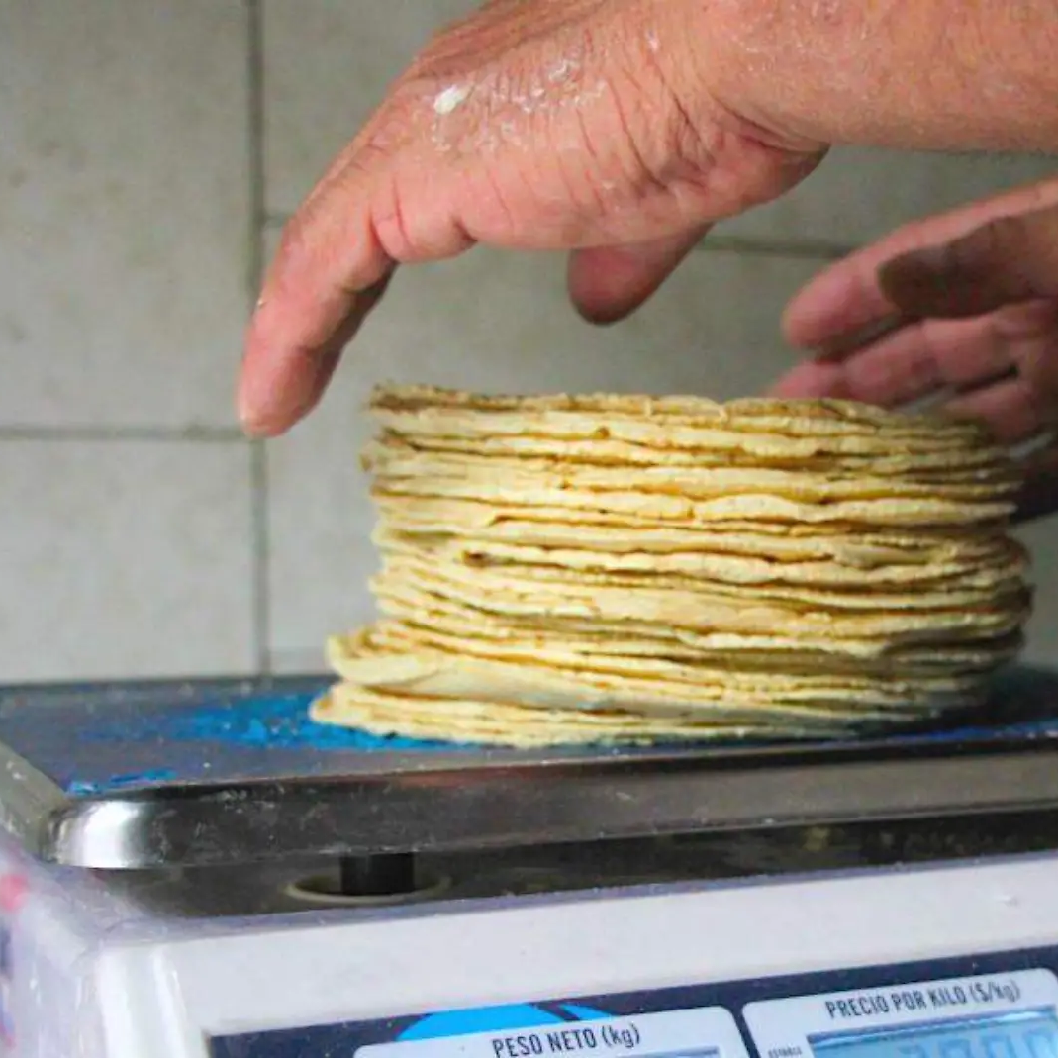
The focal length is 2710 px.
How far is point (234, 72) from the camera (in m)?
0.761
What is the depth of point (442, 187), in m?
0.582
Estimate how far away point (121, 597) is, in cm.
75.6
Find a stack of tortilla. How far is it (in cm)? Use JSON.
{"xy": [675, 572], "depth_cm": 57.8}
